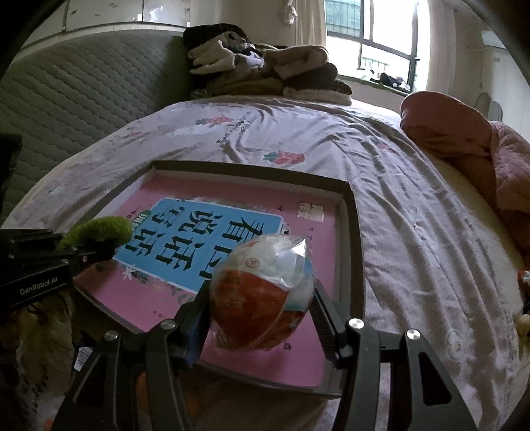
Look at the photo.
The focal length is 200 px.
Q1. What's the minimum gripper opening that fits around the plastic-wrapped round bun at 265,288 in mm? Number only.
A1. 50

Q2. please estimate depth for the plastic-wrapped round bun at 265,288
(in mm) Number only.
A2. 85

